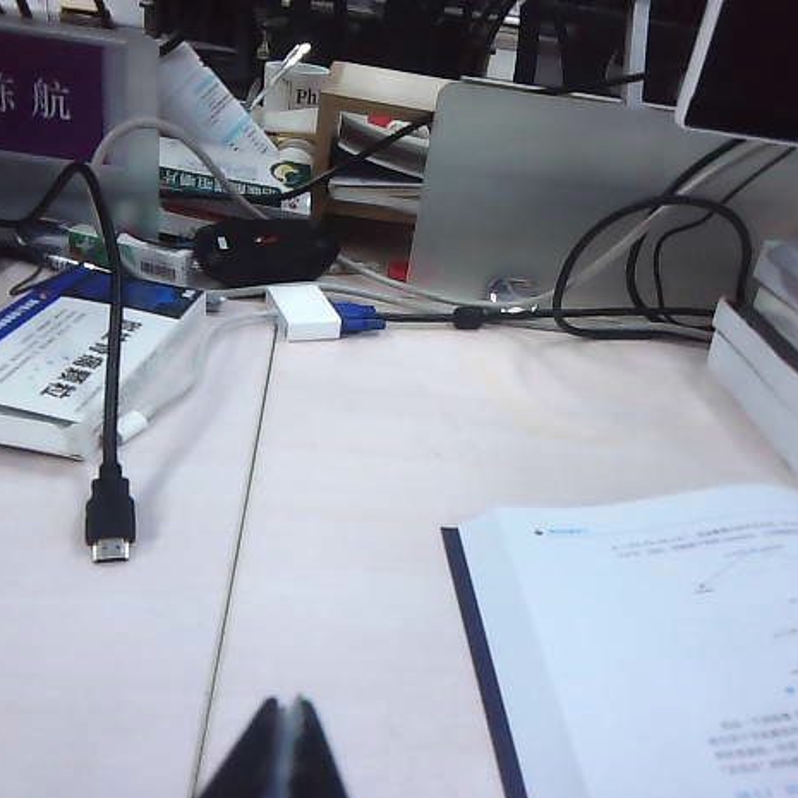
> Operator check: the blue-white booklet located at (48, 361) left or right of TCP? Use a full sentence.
For alignment with the blue-white booklet located at (48, 361), the direction of travel is left.
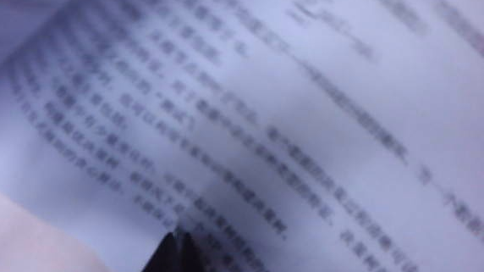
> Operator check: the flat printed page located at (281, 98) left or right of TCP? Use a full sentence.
For alignment with the flat printed page located at (281, 98), the direction of travel is right.
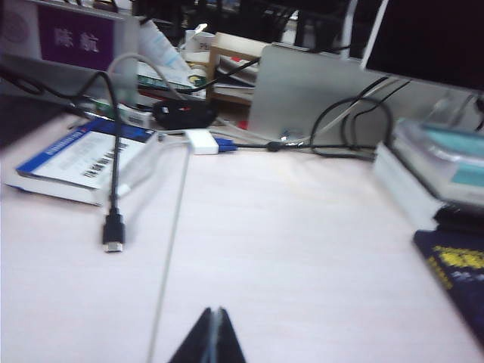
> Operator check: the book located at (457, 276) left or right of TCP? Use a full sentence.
For alignment with the book located at (457, 276), the direction of travel is right.
